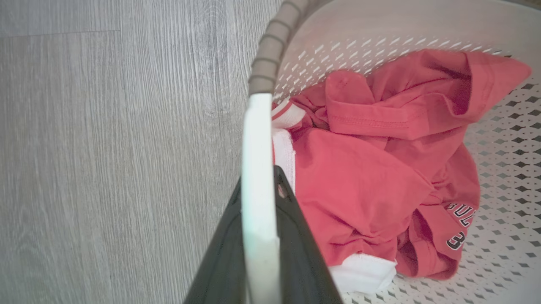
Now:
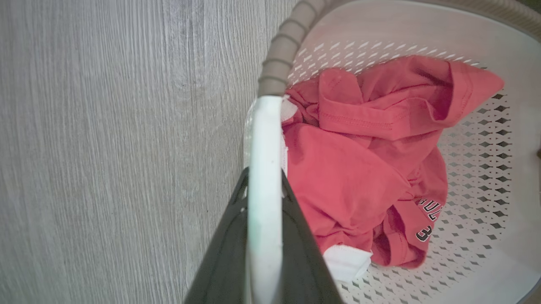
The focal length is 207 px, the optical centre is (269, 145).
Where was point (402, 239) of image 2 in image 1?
[429, 247]
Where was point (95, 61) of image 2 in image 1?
[138, 97]
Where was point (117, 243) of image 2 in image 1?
[156, 258]
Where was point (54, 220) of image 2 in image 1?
[102, 237]
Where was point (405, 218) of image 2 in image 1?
[433, 224]
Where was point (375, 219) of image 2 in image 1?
[398, 225]
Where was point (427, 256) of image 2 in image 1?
[461, 265]
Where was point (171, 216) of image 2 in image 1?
[204, 231]
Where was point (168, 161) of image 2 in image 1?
[201, 181]
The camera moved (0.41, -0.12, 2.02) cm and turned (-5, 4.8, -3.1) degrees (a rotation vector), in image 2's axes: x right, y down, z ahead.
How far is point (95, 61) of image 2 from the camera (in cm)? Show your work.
Same point in image 1: (138, 97)
Lens distortion: too large to triangulate
Depth by eye: about 18.9 cm
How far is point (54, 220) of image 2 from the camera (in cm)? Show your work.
Same point in image 1: (102, 237)
Lens distortion: too large to triangulate
Depth by eye: about 18.8 cm
